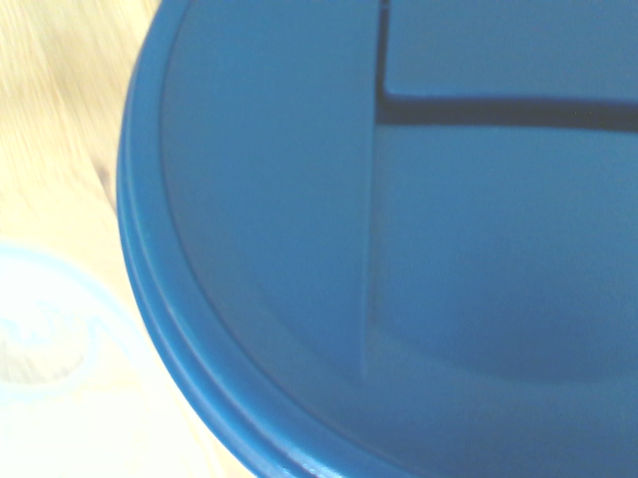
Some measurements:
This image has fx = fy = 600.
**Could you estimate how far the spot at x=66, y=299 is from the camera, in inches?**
13.6 in

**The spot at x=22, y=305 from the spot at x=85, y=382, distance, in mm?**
60 mm

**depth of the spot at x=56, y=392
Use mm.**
365 mm

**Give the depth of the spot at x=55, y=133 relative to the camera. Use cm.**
31.1 cm

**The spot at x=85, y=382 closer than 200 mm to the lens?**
no

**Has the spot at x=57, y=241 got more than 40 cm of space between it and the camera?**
no

